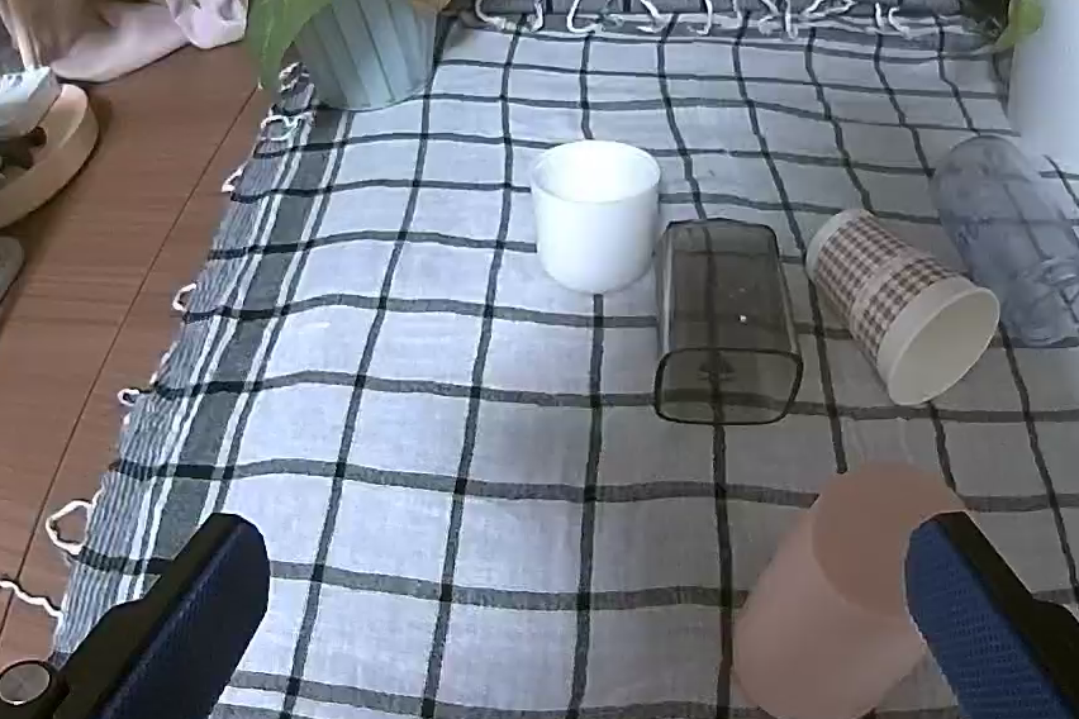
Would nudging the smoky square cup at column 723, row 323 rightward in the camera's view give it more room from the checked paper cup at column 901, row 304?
no
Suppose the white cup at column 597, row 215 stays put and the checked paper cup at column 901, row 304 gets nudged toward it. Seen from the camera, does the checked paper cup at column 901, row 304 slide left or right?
left
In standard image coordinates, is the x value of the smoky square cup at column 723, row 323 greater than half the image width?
yes
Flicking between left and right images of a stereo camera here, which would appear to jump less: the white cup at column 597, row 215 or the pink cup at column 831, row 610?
the white cup
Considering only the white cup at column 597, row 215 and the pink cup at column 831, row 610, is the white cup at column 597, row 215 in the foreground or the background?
the background
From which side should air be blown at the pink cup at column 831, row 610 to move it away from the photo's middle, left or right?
left
